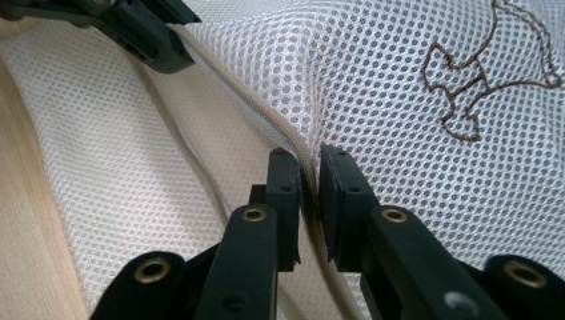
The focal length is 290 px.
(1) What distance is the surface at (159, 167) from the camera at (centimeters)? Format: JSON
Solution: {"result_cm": 18.2}
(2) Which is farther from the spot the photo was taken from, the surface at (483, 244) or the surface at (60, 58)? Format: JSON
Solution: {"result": "surface at (60, 58)"}
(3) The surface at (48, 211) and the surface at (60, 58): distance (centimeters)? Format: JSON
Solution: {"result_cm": 10.7}
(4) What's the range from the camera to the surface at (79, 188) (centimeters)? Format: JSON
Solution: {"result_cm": 17.1}
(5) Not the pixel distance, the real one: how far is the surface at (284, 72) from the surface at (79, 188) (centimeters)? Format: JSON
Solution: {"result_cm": 14.3}
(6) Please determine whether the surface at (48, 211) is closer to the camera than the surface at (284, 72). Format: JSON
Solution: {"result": false}
